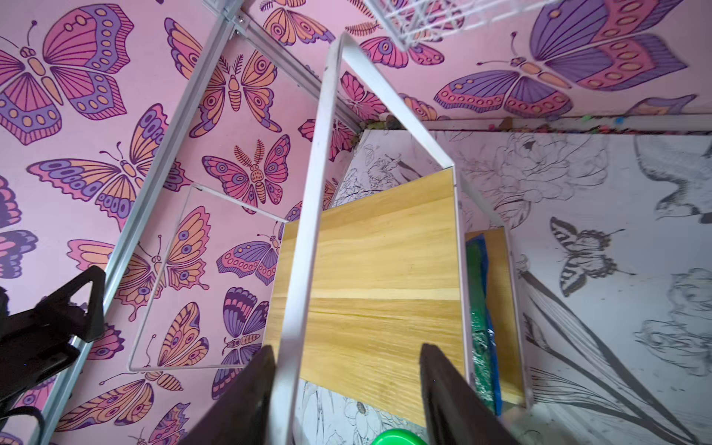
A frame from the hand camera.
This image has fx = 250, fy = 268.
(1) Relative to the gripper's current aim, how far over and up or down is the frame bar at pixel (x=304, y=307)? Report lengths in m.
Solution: left 0.018 metres, up 0.017 metres
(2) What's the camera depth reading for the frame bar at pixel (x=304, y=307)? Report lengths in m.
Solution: 0.095 metres
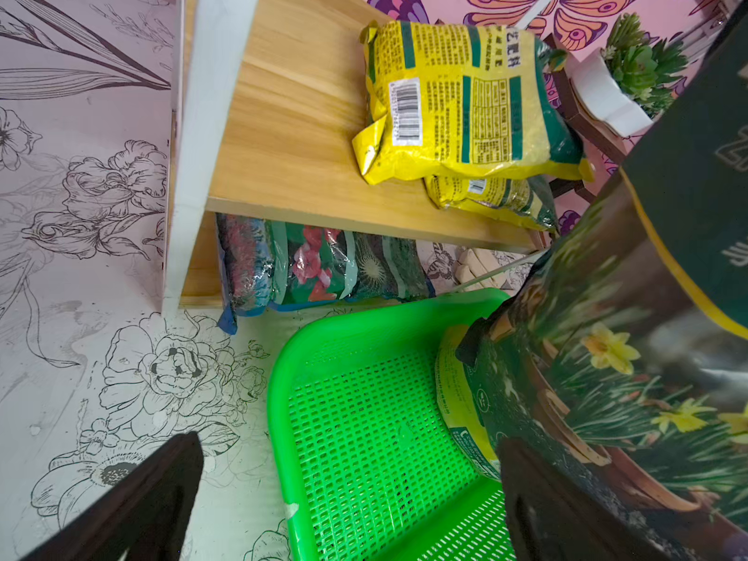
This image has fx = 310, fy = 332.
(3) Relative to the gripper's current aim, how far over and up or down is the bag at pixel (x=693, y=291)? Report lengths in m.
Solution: right 0.166 metres, up 0.013 metres
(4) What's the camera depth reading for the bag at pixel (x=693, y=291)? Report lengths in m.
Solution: 0.152 metres
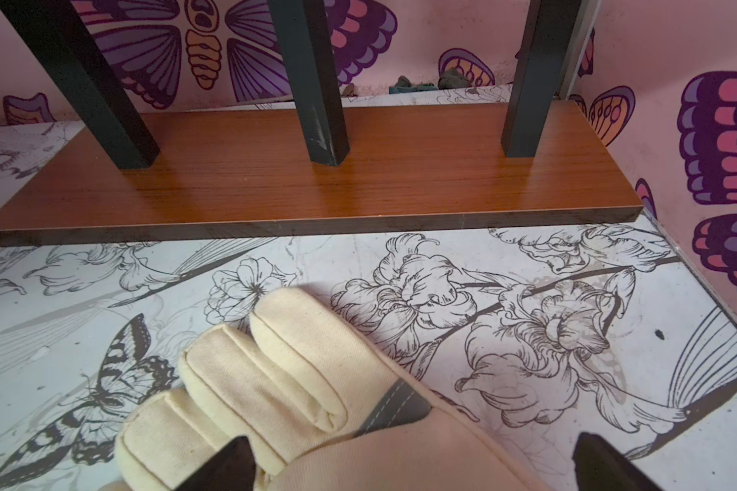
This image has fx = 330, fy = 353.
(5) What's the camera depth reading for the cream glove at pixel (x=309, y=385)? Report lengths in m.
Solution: 0.164 metres
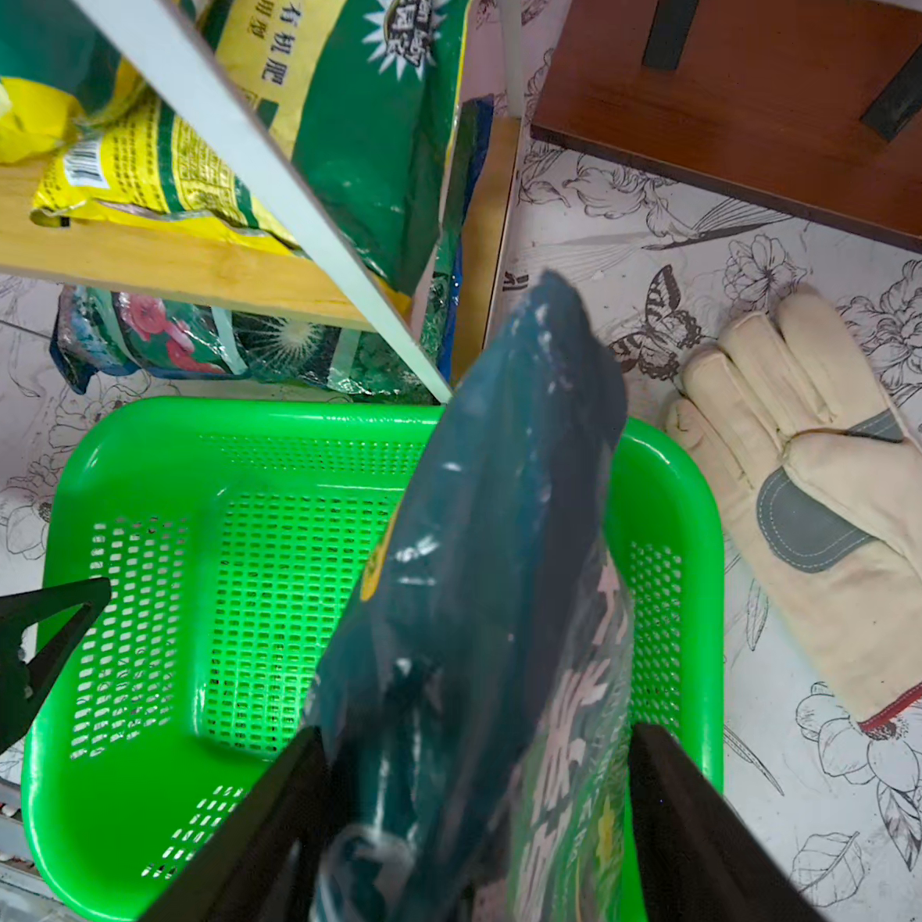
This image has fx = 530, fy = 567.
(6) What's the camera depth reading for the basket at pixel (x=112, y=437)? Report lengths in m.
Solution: 0.308 metres
